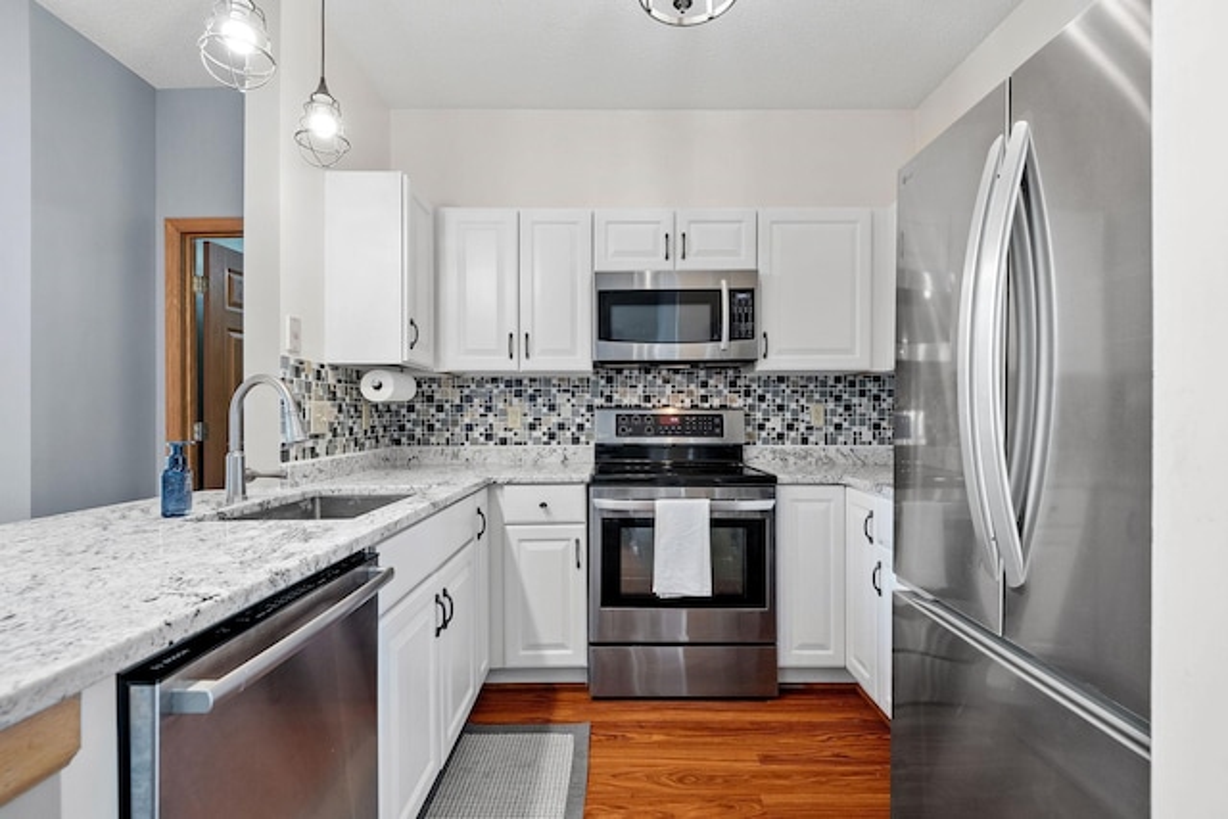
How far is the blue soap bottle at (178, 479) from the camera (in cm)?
136.5
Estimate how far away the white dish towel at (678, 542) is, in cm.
237.5
